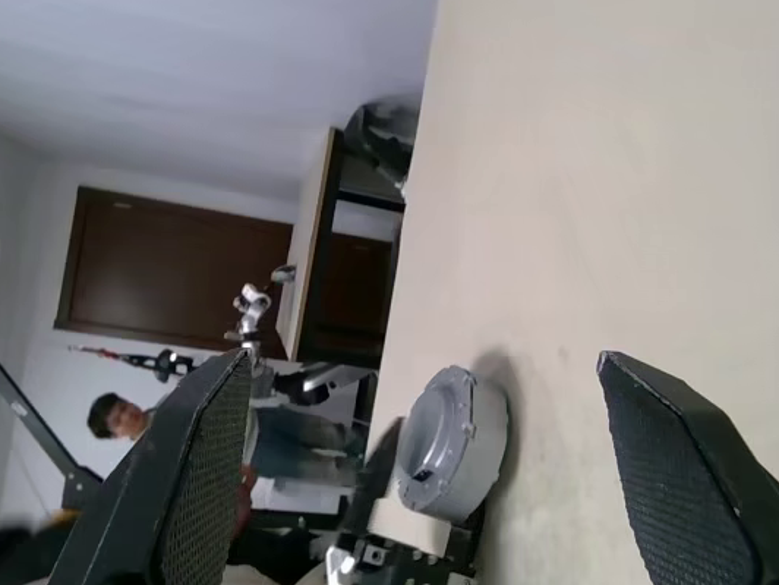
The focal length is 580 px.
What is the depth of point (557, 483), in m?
0.286
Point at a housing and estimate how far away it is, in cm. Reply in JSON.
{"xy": [451, 437], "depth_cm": 33.0}
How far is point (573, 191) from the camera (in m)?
0.320
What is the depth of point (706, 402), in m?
0.081
